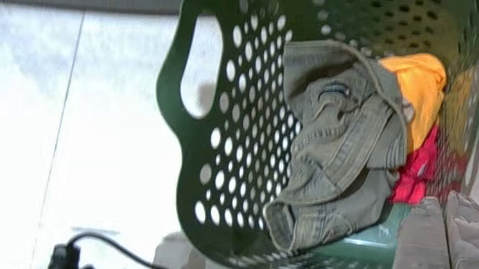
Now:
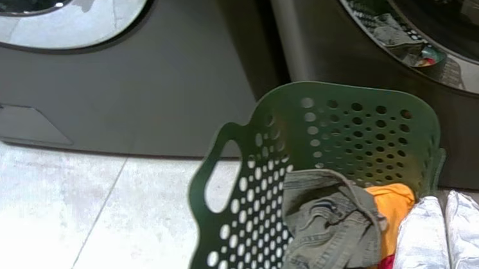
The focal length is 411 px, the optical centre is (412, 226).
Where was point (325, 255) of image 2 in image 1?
[340, 153]
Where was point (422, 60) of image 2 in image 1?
out of view
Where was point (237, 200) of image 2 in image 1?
[226, 94]
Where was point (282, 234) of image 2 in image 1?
[286, 120]
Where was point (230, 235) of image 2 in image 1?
[224, 139]
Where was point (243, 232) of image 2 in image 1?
[239, 132]
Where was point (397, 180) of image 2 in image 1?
[425, 49]
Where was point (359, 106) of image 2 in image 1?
out of view
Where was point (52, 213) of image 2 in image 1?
[11, 89]
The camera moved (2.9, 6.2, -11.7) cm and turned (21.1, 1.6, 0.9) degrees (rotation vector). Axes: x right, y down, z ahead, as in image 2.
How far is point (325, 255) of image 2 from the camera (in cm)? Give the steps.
Match in image 1: (340, 153)
Lens distortion: small
With the camera's turn undone = (340, 153) rotated by (-21.1, -1.6, -0.9) degrees = (328, 307)
Shift in y = 307 - 255 = 52 px
Pixels from centre = 307 - 226 = 81 px
Depth = (focal length * move down - pixels from centre * move ahead) / shift = (411 * 6.2 - 81 * (-11.7)) / 52 = (2548.2 - (-947.7)) / 52 = 3495.9 / 52 = 67.2 cm
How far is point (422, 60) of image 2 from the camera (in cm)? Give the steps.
Match in image 1: out of view, so can't triangulate
Depth ≈ 58.0 cm
